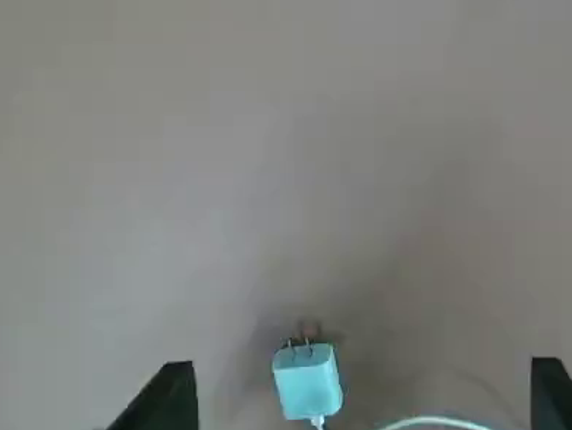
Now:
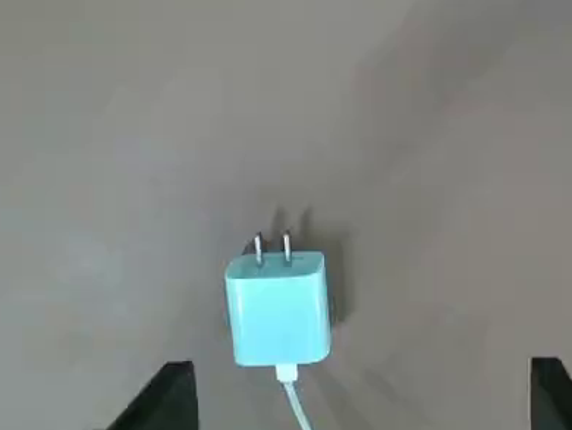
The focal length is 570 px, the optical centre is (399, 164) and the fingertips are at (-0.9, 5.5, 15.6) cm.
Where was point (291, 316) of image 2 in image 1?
[316, 384]
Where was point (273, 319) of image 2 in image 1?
[305, 388]
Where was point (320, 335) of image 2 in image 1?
[336, 394]
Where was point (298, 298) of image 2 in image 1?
[318, 376]
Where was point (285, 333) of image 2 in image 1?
[314, 397]
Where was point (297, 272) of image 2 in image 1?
[317, 359]
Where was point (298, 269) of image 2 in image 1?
[317, 356]
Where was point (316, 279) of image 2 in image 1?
[328, 364]
